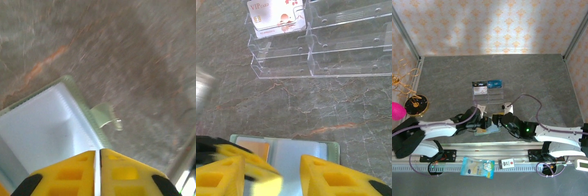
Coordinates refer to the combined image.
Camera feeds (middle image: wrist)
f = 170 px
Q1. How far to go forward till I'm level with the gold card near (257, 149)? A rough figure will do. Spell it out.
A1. Eleven centimetres

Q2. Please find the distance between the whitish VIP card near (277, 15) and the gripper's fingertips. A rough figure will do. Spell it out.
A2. Twenty-two centimetres

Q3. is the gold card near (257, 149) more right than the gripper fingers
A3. No

